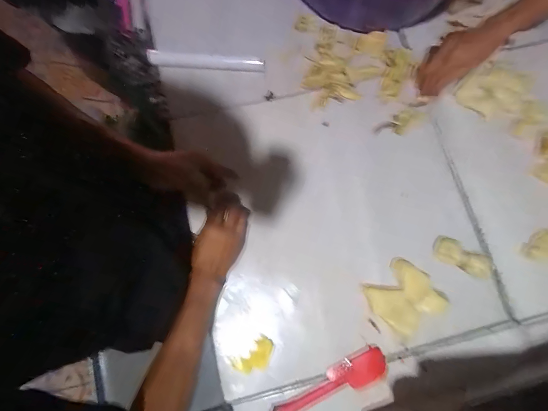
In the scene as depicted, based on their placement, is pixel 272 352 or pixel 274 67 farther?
pixel 274 67

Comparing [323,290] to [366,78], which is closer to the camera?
[323,290]

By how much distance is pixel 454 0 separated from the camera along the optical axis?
567 mm

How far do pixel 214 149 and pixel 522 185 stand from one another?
0.559m

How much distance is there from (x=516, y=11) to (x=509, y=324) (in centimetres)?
52.3

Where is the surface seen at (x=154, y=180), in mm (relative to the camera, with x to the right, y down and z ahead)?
(-202, -42, 476)

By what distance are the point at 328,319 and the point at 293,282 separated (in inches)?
3.23

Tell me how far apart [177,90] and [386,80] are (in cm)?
41.0

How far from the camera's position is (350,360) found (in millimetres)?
449

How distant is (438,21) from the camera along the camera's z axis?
1.916ft

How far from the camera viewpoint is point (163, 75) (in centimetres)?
54.4

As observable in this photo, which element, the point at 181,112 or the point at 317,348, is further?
the point at 181,112

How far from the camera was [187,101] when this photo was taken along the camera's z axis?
53.7cm

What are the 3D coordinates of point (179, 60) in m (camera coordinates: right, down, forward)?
(-0.185, -0.284, 0.549)

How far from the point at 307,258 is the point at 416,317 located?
0.199 metres

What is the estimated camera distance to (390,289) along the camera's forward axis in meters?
0.471

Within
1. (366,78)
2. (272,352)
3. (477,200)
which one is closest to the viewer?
(272,352)

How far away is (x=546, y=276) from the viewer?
0.481 meters

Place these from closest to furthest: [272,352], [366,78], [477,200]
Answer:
[272,352] < [477,200] < [366,78]

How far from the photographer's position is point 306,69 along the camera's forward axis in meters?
0.562

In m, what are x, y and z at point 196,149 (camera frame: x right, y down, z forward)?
(-0.141, -0.101, 0.509)

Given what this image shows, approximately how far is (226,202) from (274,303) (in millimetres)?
191

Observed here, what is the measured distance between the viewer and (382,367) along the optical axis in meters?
0.446
